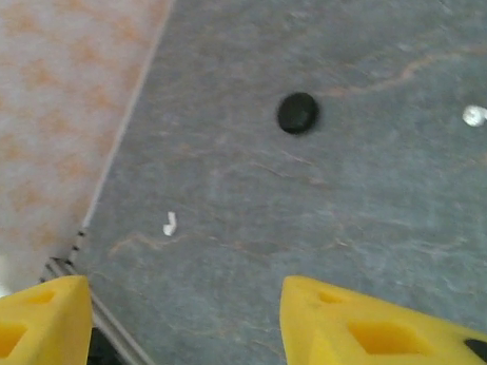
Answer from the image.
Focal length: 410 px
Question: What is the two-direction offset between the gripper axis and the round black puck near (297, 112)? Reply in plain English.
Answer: You'd move 12.7 cm right and 10.2 cm down.

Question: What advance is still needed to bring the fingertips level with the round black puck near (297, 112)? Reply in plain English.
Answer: About 36.2 cm.

